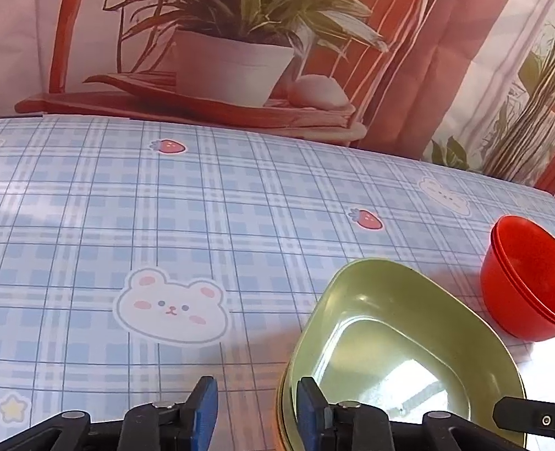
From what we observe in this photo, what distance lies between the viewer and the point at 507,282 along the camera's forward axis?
27.2cm

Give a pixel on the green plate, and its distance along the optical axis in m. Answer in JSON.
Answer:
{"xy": [400, 357], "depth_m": 0.223}

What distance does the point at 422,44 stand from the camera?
49.1 cm

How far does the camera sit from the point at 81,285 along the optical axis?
0.739 feet

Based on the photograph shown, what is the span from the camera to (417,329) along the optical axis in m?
0.232

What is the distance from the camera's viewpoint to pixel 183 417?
3.61 inches

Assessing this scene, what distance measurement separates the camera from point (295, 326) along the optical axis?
248mm

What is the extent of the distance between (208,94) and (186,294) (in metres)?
0.311

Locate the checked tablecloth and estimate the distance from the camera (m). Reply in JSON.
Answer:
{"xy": [43, 258], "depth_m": 0.230}

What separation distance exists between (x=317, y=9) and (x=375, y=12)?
0.075 metres

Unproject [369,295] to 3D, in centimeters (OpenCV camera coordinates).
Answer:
(5.3, 3.9, 23.0)

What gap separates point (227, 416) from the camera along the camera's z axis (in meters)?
0.193

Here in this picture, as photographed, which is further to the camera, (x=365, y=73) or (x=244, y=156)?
(x=365, y=73)

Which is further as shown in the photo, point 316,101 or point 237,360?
point 316,101

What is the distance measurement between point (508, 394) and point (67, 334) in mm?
257

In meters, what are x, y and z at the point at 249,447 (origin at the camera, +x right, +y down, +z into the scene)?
(-0.013, 0.110, 0.184)

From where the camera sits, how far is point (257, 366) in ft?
0.724

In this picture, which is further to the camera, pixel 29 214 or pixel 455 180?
pixel 455 180

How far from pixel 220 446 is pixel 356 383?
0.255ft
